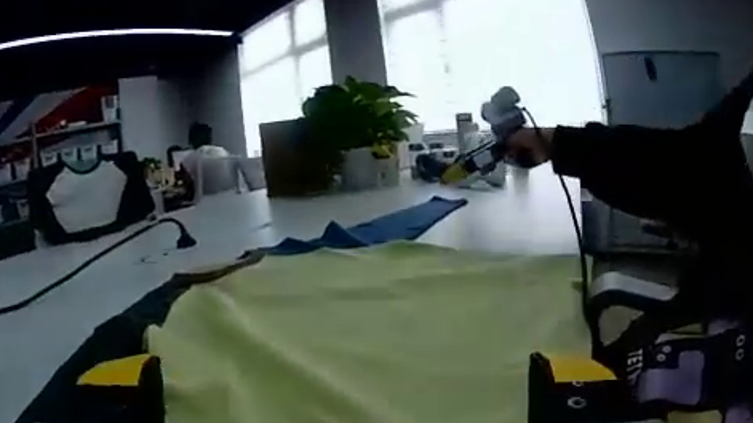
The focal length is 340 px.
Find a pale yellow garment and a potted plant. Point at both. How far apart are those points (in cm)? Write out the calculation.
Pale yellow garment: pixel (346, 385), depth ≈ 18.6 cm
Potted plant: pixel (357, 118), depth ≈ 101.3 cm
Difference across the image ≈ 39.0 cm
Depth difference = 101.3 − 18.6 = 82.7 cm
Straight-line distance = √(difference across the image² + depth difference²) = √(39.0² + 82.7²) = 91.4 cm
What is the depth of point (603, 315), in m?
0.35
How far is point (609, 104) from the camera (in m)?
1.49
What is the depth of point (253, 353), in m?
0.22
